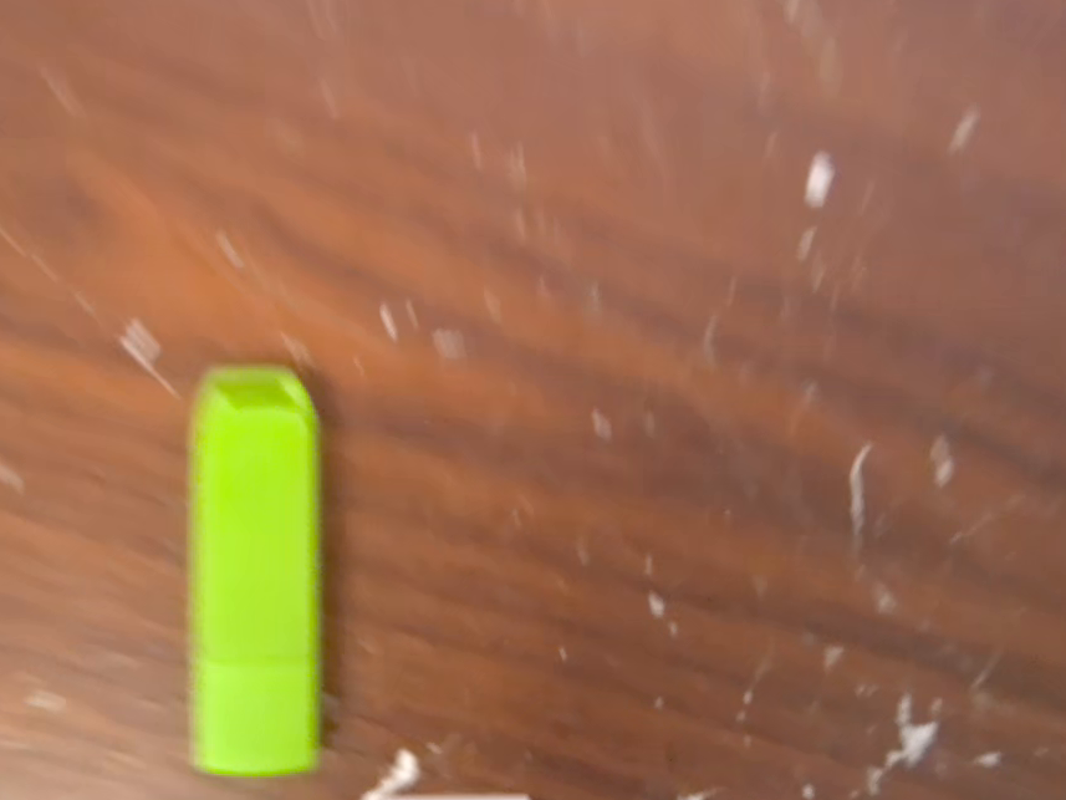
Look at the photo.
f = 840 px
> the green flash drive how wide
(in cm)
2.2 cm
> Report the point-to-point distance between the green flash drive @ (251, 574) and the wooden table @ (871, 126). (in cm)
They're about 13.7 cm apart.
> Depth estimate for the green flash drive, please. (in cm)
Roughly 13.5 cm from the viewpoint.
